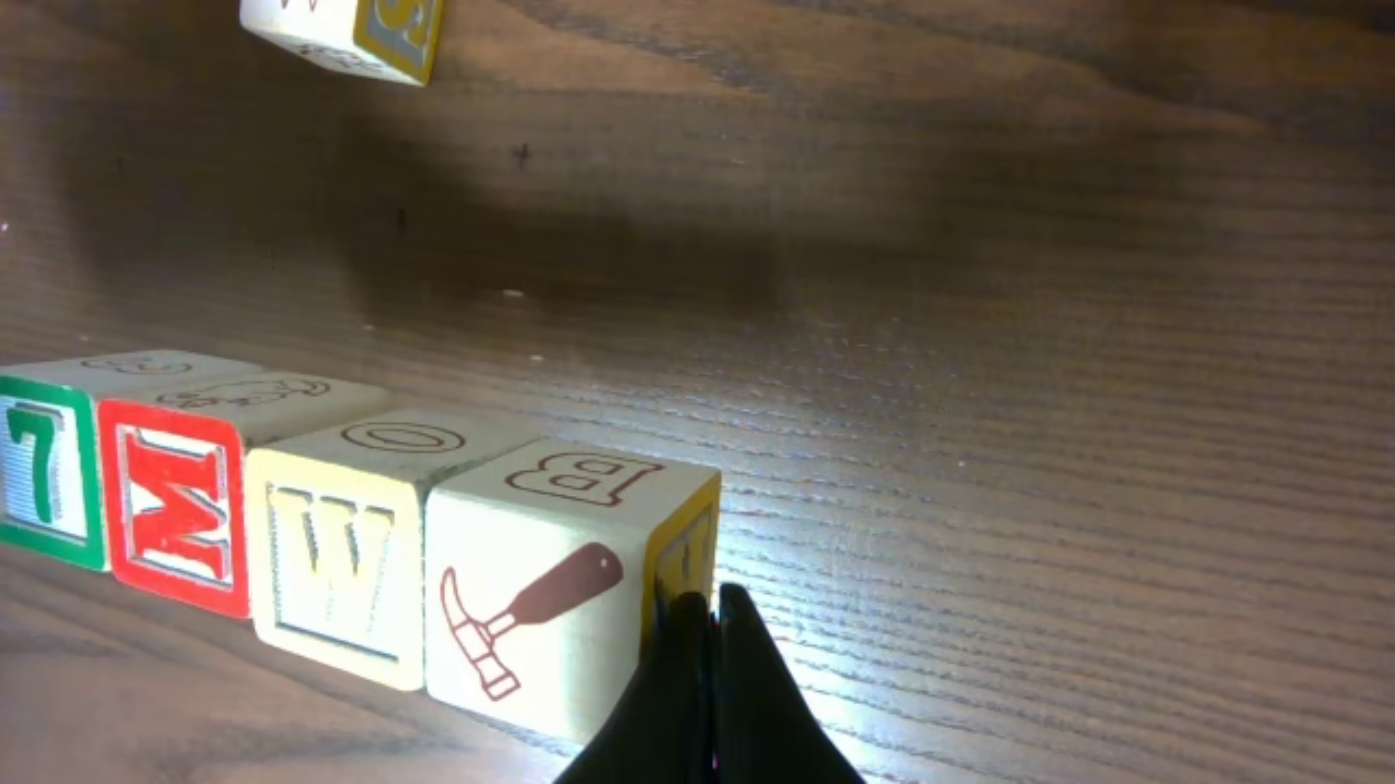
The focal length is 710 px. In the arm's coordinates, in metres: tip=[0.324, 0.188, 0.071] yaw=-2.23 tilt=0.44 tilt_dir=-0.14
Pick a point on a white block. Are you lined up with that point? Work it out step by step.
White block: at (535, 610)
Going straight down, the gripper lands at: (767, 517)
Gap right in the image ≈ -0.016 m
Gap up in the image ≈ 0.008 m, ignoring height (the point only appears below the landing spot because of the viewpoint)
Image right, in the arm's axes = (cos(yaw), sin(yaw)) = (cos(-2.23), sin(-2.23)) = (-0.612, -0.790)
Image up, in the arm's axes = (-sin(yaw), cos(yaw)) = (0.790, -0.612)
Move = gap right * image right + gap up * image up = -0.016 * (-0.612, -0.790) + 0.008 * (0.790, -0.612) = (0.016, 0.008) m
Goal = tip + move = (0.324, 0.188) + (0.016, 0.008) = (0.340, 0.196) m
Distance to move = sqrt(0.016^2 + 0.008^2) = 0.018 m
Lined up (within 0.02 m)? 0.018 < 0.02, so yes
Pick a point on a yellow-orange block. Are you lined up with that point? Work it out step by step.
Yellow-orange block: at (338, 556)
Going straight down, the gripper lands at: (767, 517)
Gap right in the image ≈ -0.046 m
Gap up in the image ≈ 0.011 m, ignoring height (the point only appears below the landing spot because of the viewpoint)
Image right, in the arm's axes = (cos(yaw), sin(yaw)) = (cos(-2.23), sin(-2.23)) = (-0.612, -0.790)
Image up, in the arm's axes = (-sin(yaw), cos(yaw)) = (0.790, -0.612)
Move = gap right * image right + gap up * image up = -0.046 * (-0.612, -0.790) + 0.011 * (0.790, -0.612) = (0.037, 0.030) m
Goal = tip + move = (0.324, 0.188) + (0.037, 0.030) = (0.361, 0.218) m
Distance to move = sqrt(0.037^2 + 0.030^2) = 0.048 m
Lined up (within 0.02 m)? 0.048 >= 0.02, so no
